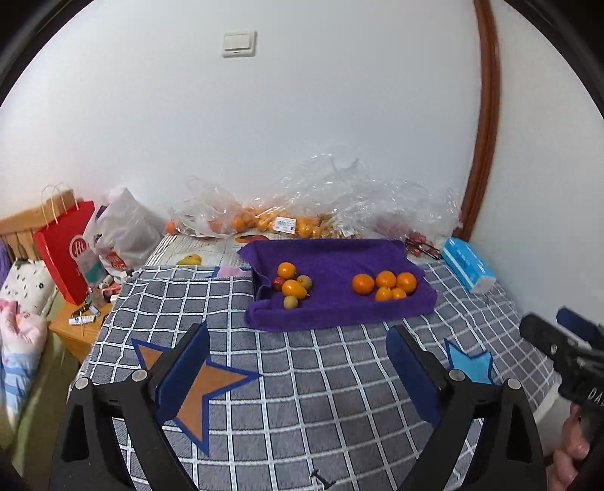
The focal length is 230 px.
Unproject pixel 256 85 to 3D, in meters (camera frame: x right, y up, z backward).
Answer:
(-0.105, 0.453, -0.458)

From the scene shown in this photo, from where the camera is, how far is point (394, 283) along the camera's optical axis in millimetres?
413

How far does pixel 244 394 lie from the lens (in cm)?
24.3

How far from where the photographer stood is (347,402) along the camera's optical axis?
24.3 cm

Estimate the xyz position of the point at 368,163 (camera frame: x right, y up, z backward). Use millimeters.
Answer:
(200, 282, -598)

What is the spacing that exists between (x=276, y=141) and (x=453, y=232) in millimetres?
694

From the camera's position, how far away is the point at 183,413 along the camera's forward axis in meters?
0.206

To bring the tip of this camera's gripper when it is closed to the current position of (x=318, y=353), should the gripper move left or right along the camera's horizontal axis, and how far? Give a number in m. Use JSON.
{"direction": "right", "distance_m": 0.029}

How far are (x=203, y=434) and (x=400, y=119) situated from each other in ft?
2.608

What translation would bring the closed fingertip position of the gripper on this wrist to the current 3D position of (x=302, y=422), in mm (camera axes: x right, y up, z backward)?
(5, -148, -89)

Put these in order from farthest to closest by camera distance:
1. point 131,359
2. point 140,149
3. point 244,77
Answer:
point 140,149 > point 244,77 > point 131,359

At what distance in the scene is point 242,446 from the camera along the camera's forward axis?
18.9cm

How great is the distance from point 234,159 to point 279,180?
0.464 ft

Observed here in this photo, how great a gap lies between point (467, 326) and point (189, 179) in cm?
62.9

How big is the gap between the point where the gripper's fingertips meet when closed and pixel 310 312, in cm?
20.5

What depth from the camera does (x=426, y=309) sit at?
379 millimetres

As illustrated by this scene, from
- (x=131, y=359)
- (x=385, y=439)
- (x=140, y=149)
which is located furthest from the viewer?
(x=140, y=149)

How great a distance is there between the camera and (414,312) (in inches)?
14.78

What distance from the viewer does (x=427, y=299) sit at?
14.77 inches

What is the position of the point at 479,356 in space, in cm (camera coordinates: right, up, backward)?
(31.8, -16.4, -28.9)

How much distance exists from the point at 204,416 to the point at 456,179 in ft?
2.973

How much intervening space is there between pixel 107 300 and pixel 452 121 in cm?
122.8

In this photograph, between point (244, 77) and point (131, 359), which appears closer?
point (131, 359)

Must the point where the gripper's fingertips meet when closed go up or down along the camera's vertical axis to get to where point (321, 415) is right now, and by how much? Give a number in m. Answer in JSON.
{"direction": "down", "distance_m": 0.144}

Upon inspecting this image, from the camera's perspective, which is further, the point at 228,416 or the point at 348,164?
the point at 348,164

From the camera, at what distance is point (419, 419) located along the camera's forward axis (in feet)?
0.711

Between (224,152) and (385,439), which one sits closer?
(385,439)
